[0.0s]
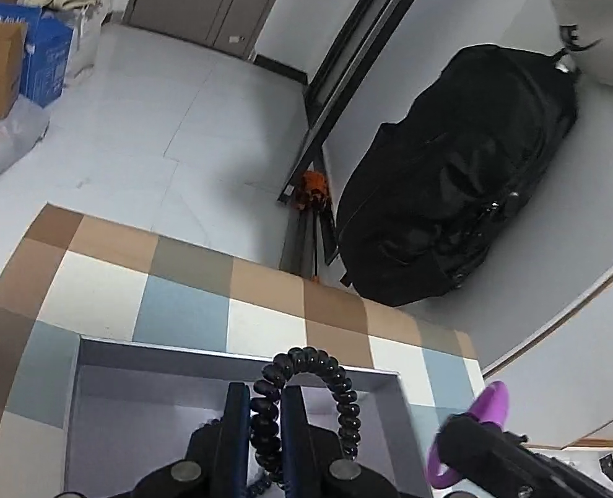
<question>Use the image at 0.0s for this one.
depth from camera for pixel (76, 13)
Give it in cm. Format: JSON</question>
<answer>{"estimate_cm": 89.5}</answer>
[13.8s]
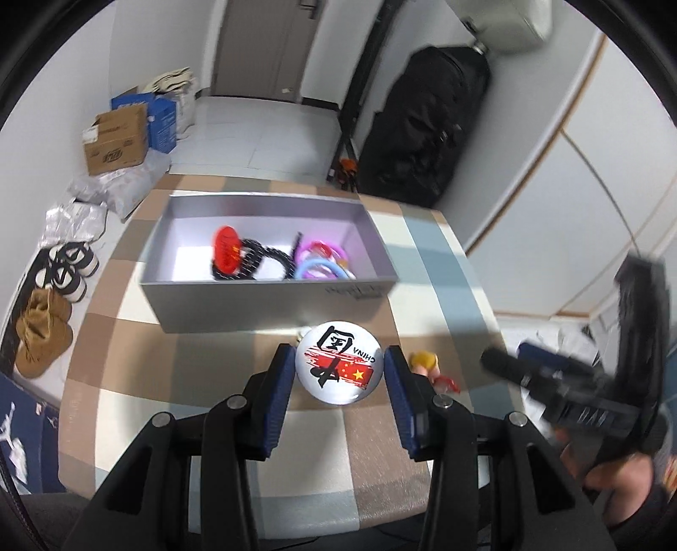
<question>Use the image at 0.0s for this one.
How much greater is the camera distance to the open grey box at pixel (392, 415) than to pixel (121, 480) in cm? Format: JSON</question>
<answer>{"estimate_cm": 6.0}</answer>
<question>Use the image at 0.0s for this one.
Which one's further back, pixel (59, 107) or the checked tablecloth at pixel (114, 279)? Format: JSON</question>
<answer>{"estimate": "pixel (59, 107)"}</answer>
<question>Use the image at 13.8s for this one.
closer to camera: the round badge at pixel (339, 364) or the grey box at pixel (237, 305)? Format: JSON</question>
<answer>{"estimate": "round badge"}</answer>
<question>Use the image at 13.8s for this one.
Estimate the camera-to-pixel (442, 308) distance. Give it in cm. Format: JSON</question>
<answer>{"estimate_cm": 26.8}</answer>
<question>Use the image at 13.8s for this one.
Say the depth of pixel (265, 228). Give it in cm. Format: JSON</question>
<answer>{"estimate_cm": 23.4}</answer>
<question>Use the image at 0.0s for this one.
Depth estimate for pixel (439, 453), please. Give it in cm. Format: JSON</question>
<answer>{"estimate_cm": 11.6}</answer>
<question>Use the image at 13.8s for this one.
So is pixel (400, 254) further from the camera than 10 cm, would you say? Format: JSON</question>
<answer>{"estimate": true}</answer>
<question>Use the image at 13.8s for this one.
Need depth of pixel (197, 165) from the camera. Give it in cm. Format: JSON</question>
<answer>{"estimate_cm": 98.9}</answer>
